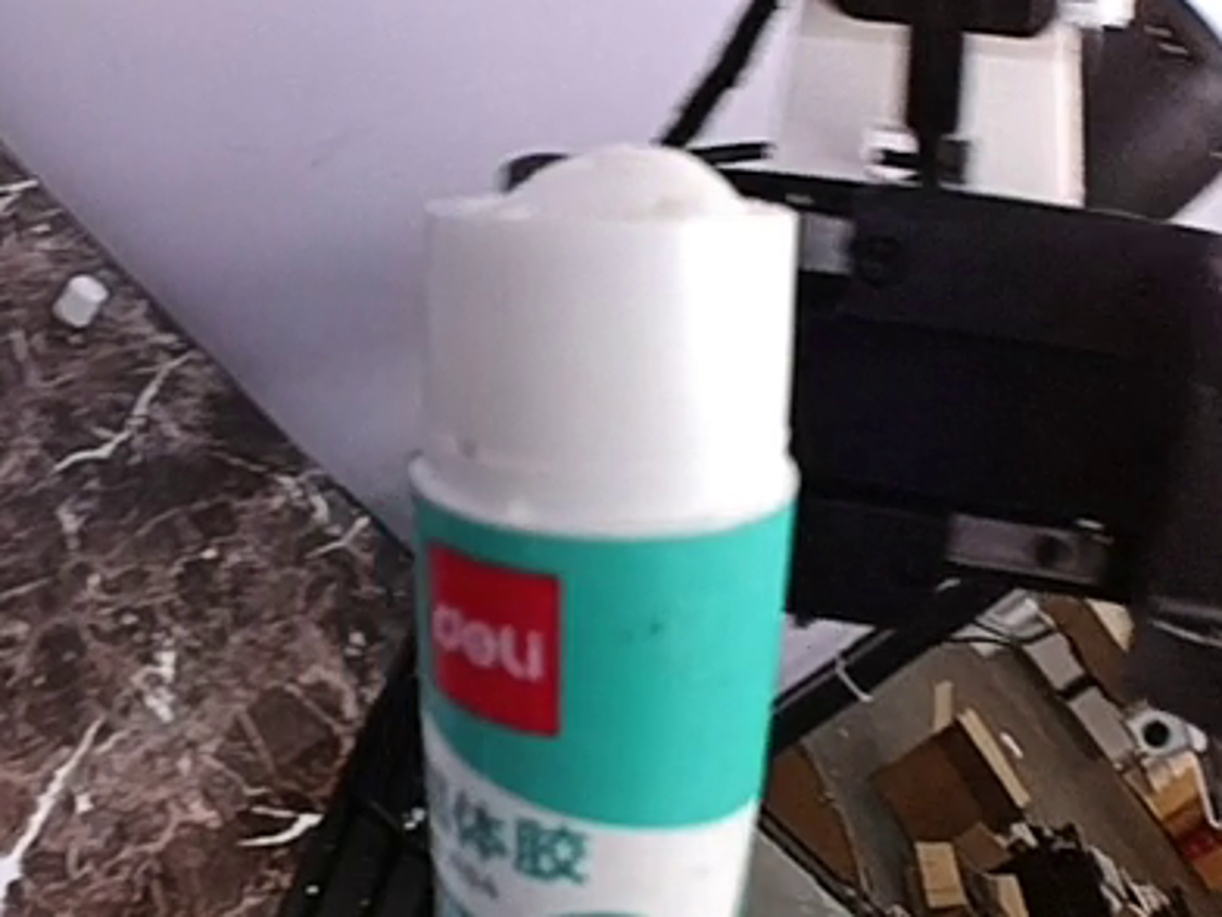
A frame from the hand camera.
Do you know how wide the small white cap at <609, 304> is (centimeters)? Just the number. 2.1
